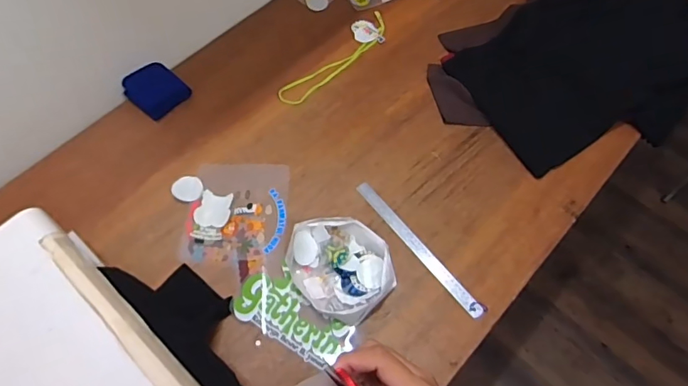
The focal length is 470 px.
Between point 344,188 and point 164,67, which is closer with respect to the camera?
point 344,188

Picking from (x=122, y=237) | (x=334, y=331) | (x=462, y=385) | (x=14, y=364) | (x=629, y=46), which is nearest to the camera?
(x=14, y=364)

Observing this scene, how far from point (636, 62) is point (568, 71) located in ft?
0.448

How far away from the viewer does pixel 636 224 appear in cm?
178.0

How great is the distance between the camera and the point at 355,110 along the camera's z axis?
1.066 meters

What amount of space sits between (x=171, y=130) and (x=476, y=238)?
2.272ft

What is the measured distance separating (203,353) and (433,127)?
0.637 m

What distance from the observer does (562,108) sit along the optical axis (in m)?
1.063

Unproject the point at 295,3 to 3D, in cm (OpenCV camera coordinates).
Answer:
(-12.5, -49.3, 123.4)

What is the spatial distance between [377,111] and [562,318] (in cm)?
106.0

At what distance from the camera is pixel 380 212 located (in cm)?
93.7

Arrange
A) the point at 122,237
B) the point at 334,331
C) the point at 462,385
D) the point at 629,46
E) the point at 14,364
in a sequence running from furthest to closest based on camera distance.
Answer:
1. the point at 462,385
2. the point at 629,46
3. the point at 122,237
4. the point at 334,331
5. the point at 14,364

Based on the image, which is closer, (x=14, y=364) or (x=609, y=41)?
(x=14, y=364)

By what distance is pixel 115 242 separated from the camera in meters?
0.920

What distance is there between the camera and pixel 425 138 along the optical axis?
3.305 ft

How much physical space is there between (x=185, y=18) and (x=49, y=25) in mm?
270

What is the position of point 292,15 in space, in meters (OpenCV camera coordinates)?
(-0.130, -0.452, 1.205)

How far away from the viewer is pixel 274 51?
3.703 feet

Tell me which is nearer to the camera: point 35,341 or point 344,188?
point 35,341

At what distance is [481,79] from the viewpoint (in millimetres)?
1129

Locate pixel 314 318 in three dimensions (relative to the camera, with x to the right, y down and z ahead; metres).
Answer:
(-0.053, 0.221, 0.839)

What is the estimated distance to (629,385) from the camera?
1.531 meters

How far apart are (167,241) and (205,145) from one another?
232 mm
